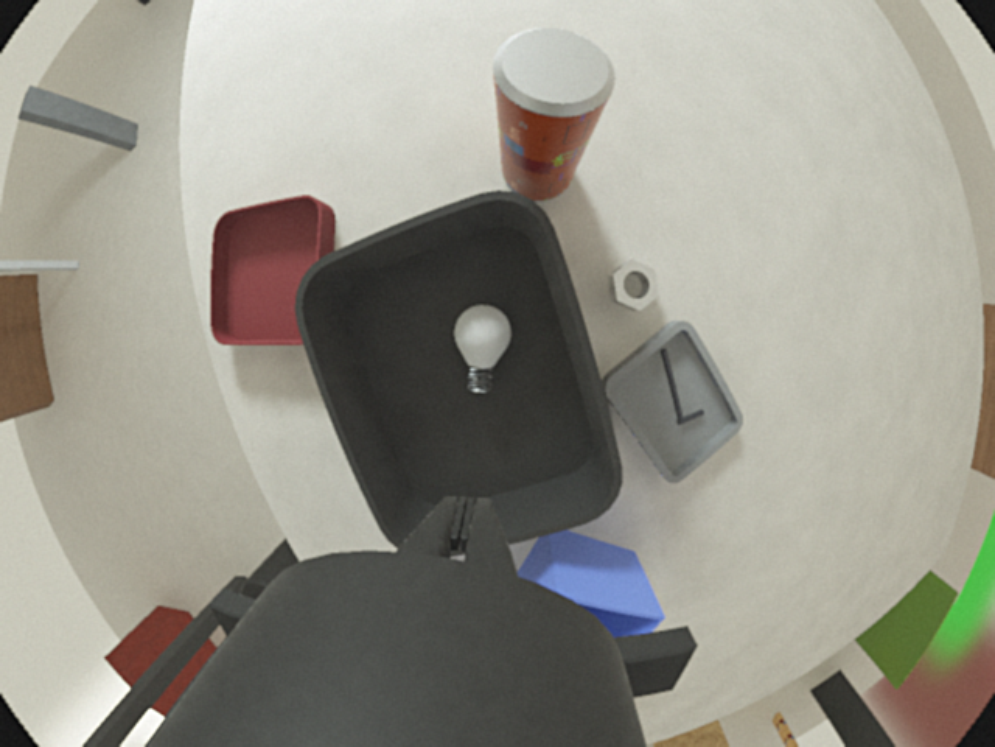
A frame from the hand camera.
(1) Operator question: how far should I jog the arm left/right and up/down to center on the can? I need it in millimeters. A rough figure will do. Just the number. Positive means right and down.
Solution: +28, -141
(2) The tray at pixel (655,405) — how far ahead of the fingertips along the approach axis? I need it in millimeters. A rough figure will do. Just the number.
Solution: 165
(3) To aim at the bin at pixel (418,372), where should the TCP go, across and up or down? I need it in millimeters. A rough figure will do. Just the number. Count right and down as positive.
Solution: -54, -10
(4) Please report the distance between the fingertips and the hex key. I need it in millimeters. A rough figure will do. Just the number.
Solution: 214
